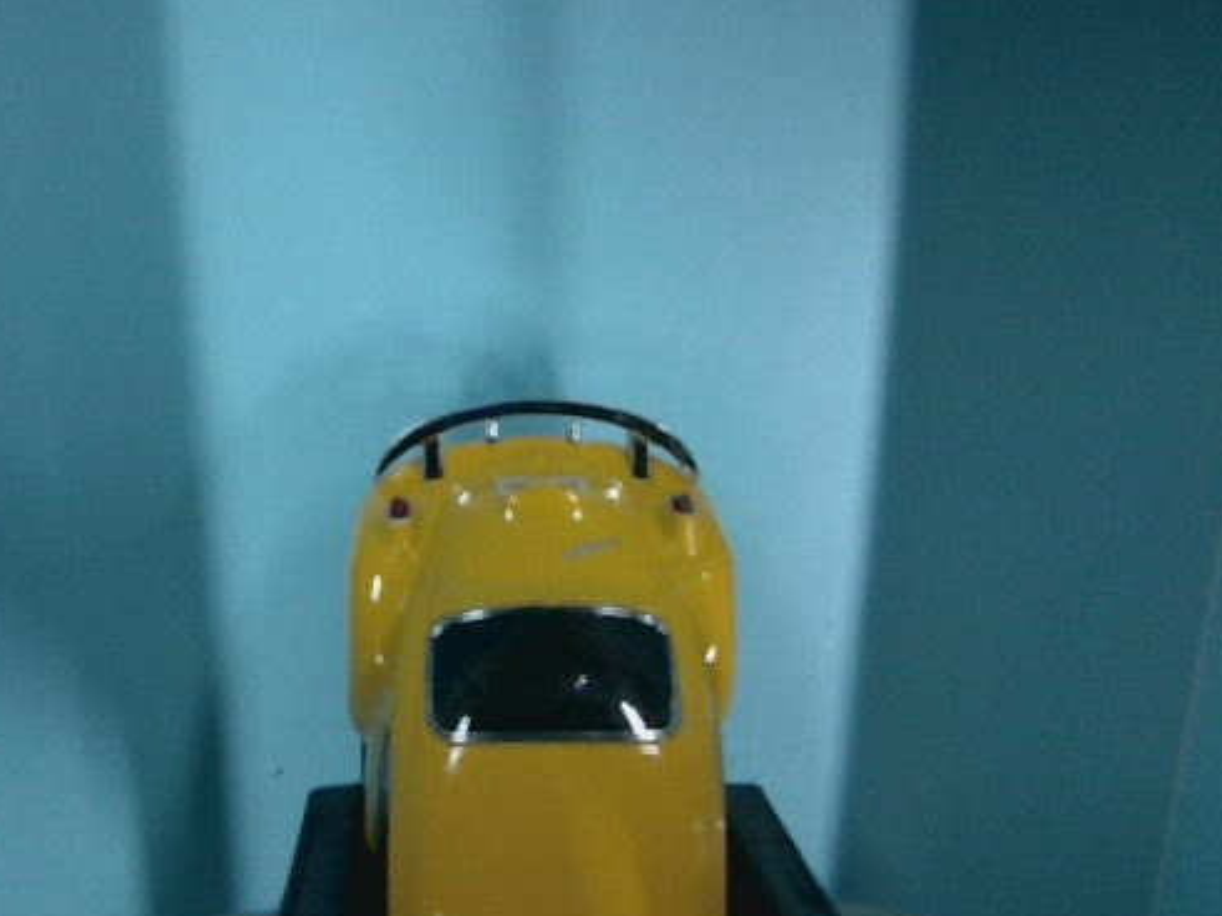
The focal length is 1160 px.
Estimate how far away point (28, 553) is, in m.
0.168
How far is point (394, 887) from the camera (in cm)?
12.2
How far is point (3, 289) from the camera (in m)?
0.157
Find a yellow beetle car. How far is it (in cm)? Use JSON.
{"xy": [546, 598], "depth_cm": 12.6}
